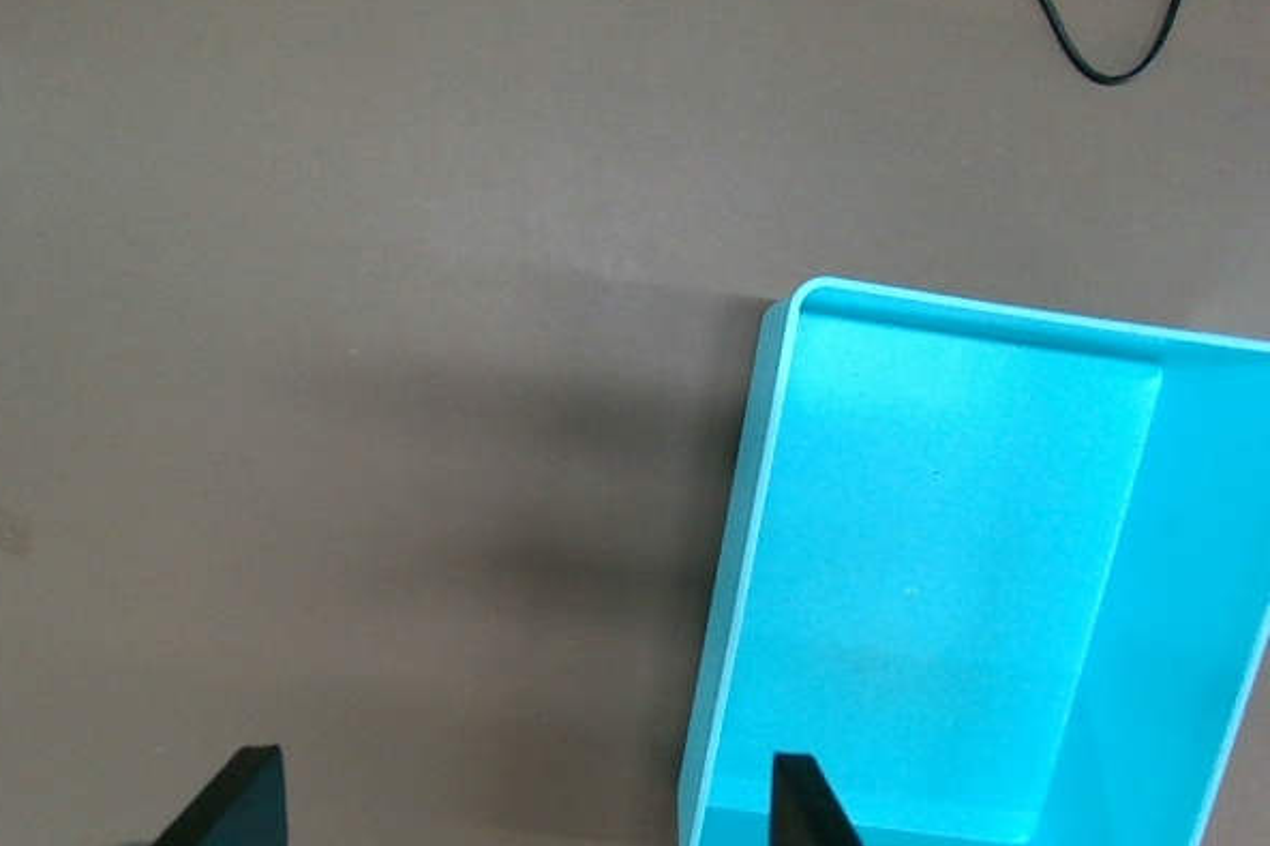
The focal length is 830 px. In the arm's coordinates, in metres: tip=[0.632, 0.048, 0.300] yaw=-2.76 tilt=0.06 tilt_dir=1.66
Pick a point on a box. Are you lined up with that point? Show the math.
Box: at (992, 592)
Spot straight below the gripper: (573, 487)
Offset right in the picture ≈ 0.239 m
Offset up in the picture ≈ -0.063 m
Picture right, in the arm's axes = (cos(yaw), sin(yaw)) = (cos(-2.76), sin(-2.76)) = (-0.928, -0.372)
Picture up, in the arm's axes = (-sin(yaw), cos(yaw)) = (0.372, -0.928)
Move = offset right · picture right + offset up · picture up = 0.239 · (-0.928, -0.372) + (-0.063) · (0.372, -0.928) = (-0.245, -0.030) m
Goal = tip + move = (0.632, 0.048) + (-0.245, -0.030) = (0.387, 0.018) m
Distance to move = √((-0.245)² + (-0.030)²) = 0.247 m
Lined up (within 0.02 m)? 0.247 ≥ 0.02, so no
